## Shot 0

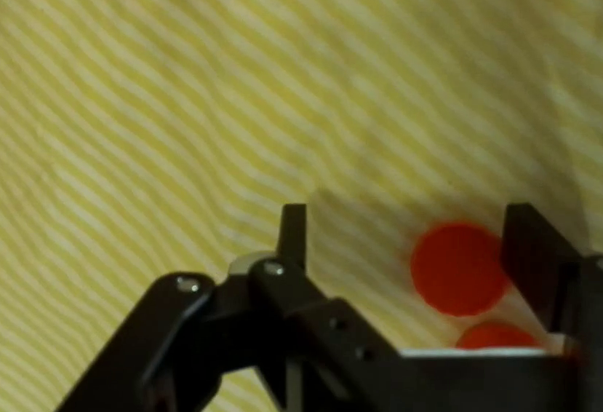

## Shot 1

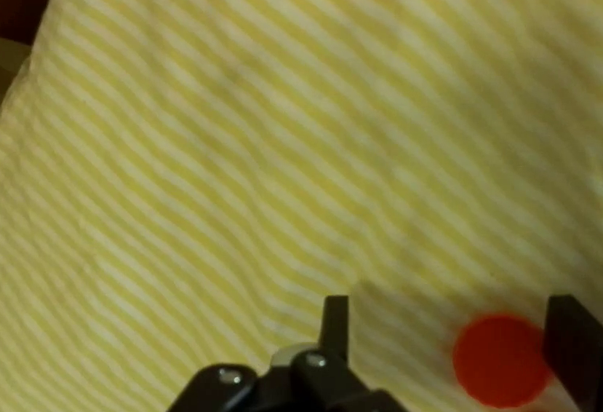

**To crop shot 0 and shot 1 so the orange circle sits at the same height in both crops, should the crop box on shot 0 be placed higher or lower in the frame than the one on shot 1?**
higher

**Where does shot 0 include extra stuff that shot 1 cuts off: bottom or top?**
bottom

